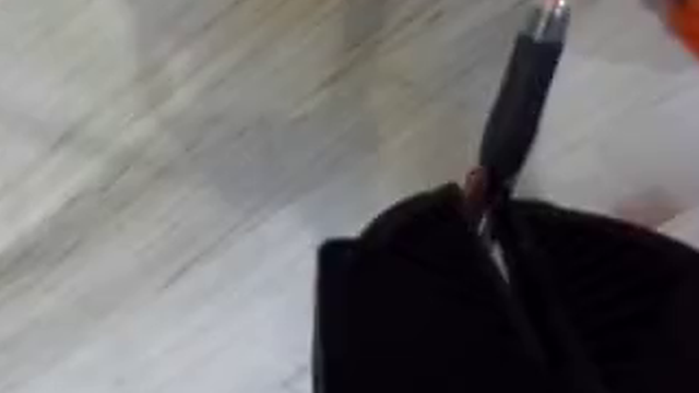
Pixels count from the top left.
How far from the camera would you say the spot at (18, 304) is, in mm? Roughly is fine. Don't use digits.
Two hundred seventy-one millimetres.

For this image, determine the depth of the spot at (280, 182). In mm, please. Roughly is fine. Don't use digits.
Two hundred sixty-one millimetres.

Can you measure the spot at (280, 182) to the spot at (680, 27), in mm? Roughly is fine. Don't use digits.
One hundred twenty-seven millimetres.

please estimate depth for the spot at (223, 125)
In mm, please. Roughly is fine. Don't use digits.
Two hundred forty-seven millimetres.

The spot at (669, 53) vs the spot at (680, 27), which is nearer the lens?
The spot at (680, 27).

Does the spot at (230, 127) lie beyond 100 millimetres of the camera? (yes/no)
Yes.

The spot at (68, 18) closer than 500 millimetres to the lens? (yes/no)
Yes.

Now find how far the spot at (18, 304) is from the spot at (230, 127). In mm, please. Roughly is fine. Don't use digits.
One hundred millimetres.

